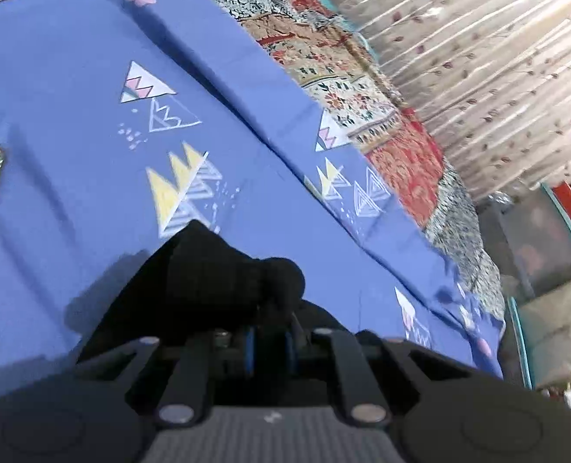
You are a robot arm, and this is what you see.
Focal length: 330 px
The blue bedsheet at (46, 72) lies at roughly twenty-six centimetres from the camera.
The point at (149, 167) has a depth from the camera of thirty-one centimetres.
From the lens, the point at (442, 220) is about eighty-seven centimetres away.
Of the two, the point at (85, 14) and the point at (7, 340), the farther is the point at (85, 14).
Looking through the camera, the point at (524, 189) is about one hundred thirty-one centimetres away.
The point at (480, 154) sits one hundred thirty-four centimetres from the camera.
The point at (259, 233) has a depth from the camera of forty centimetres.
